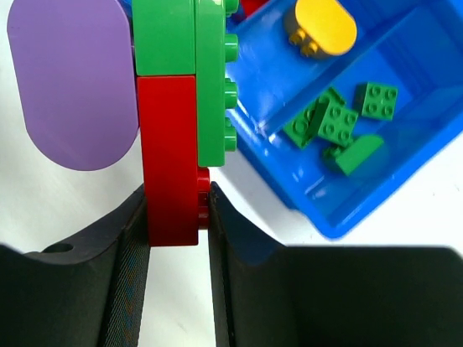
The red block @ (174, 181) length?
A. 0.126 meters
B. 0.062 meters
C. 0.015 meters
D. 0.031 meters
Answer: B.
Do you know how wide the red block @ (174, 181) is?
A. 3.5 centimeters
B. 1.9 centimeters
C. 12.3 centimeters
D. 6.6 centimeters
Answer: B.
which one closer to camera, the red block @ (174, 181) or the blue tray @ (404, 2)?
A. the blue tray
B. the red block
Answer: B.
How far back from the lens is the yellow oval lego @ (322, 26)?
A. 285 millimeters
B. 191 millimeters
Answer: A.
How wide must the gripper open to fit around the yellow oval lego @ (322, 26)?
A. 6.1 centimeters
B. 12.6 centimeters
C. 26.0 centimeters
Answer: A.
